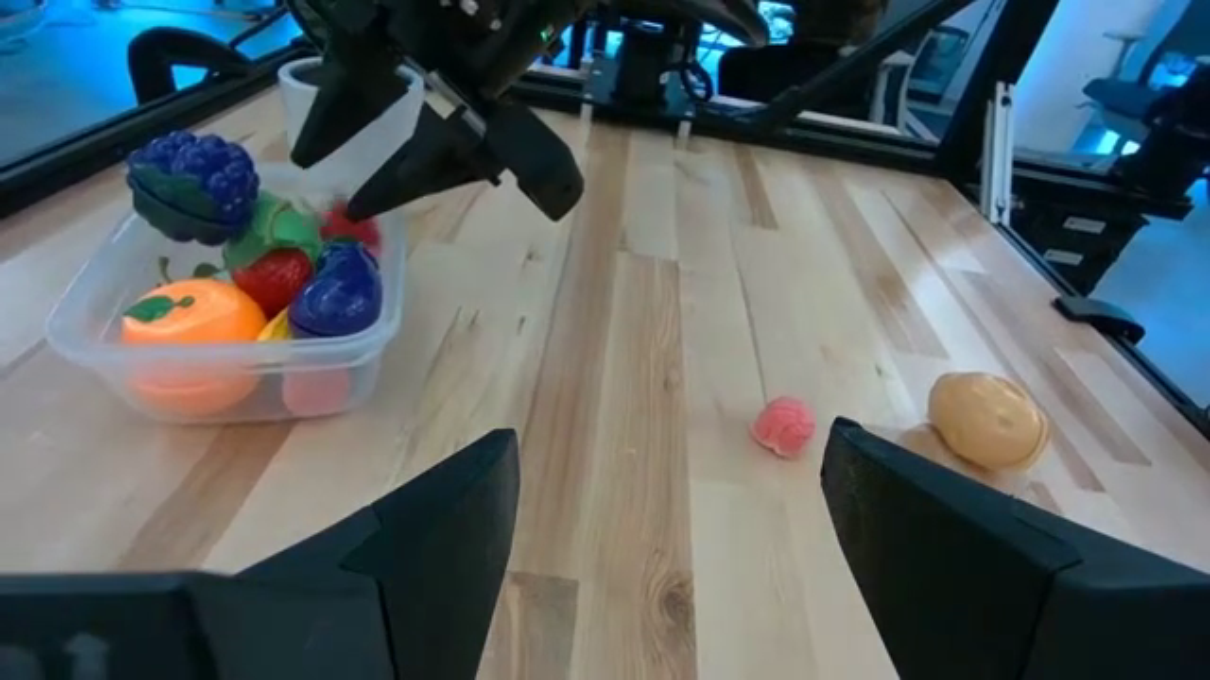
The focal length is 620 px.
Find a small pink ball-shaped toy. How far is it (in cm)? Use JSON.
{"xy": [783, 427], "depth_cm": 29.5}
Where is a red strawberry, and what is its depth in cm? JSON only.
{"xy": [275, 276], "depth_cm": 26.9}
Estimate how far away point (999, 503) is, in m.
0.073
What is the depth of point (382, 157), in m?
0.431
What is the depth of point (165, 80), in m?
0.548
